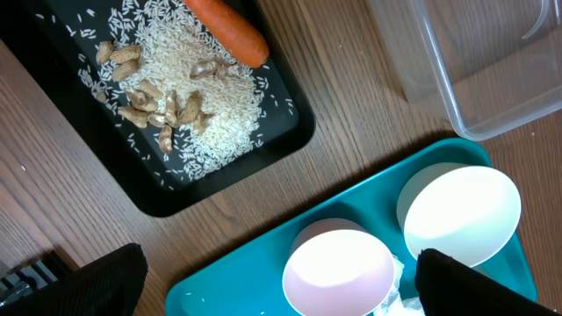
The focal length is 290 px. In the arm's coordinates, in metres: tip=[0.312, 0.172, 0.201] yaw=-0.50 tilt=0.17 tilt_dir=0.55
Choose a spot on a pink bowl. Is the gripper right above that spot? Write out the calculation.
Pink bowl: pixel (338, 273)
Where the gripper would land: (264, 129)
Error right in the picture ≈ 0.088 m
Error up in the picture ≈ -0.178 m
Picture right, in the arm's axes = (cos(yaw), sin(yaw)) = (cos(-0.50), sin(-0.50)) = (0.878, -0.479)
Picture up, in the arm's axes = (-sin(yaw), cos(yaw)) = (0.479, 0.878)
Move = error right * picture right + error up * picture up = 0.088 * (0.878, -0.479) + (-0.178) * (0.479, 0.878) = (-0.008, -0.198) m
New position = tip + move = (0.312, 0.172) + (-0.008, -0.198) = (0.304, -0.026) m
Distance to move = sqrt((-0.008)^2 + (-0.198)^2) = 0.198 m
Lined up (within 0.02 m)? 0.198 >= 0.02, so no
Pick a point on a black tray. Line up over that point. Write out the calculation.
Black tray: pixel (39, 42)
Where the gripper would land: (264, 129)
Error right in the picture ≈ -0.194 m
Error up in the picture ≈ 0.080 m
Picture right, in the arm's axes = (cos(yaw), sin(yaw)) = (cos(-0.50), sin(-0.50)) = (0.878, -0.479)
Picture up, in the arm's axes = (-sin(yaw), cos(yaw)) = (0.479, 0.878)
Move = error right * picture right + error up * picture up = -0.194 * (0.878, -0.479) + 0.080 * (0.479, 0.878) = (-0.132, 0.163) m
New position = tip + move = (0.312, 0.172) + (-0.132, 0.163) = (0.180, 0.335) m
Distance to move = sqrt((-0.132)^2 + 0.163^2) = 0.210 m
Lined up already (within 0.02 m)? 0.210 >= 0.02, so no
